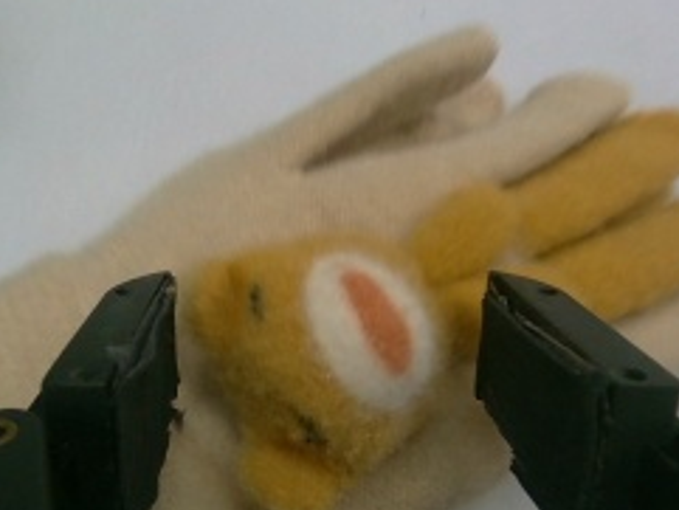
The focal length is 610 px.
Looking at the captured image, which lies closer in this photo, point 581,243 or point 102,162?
point 581,243

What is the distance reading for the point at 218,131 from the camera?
19.0 centimetres

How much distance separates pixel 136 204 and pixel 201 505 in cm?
10.0

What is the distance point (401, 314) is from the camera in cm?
9.8

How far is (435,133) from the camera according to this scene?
17.6 centimetres

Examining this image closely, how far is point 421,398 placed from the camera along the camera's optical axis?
9.9cm

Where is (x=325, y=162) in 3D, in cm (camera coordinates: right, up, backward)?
(-0.4, 2.4, -16.3)

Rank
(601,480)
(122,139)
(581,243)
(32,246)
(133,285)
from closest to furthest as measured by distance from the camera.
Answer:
(601,480), (133,285), (581,243), (32,246), (122,139)

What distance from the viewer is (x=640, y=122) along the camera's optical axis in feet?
0.523

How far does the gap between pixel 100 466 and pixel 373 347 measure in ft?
0.160

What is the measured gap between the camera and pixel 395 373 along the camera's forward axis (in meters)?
0.095

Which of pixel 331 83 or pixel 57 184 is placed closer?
pixel 57 184

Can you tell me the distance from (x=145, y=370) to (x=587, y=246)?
10.0cm

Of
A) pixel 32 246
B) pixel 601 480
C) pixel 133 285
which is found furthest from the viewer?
pixel 32 246

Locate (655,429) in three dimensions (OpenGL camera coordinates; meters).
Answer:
(0.035, -0.019, -0.071)

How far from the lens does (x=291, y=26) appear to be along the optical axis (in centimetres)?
21.7

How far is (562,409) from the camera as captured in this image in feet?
0.252

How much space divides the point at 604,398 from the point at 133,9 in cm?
21.3

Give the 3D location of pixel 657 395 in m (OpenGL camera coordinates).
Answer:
(0.035, -0.016, -0.070)

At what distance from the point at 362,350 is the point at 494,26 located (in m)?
0.158

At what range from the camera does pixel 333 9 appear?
0.221m

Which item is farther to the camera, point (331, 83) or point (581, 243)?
point (331, 83)

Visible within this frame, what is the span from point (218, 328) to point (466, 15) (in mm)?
163
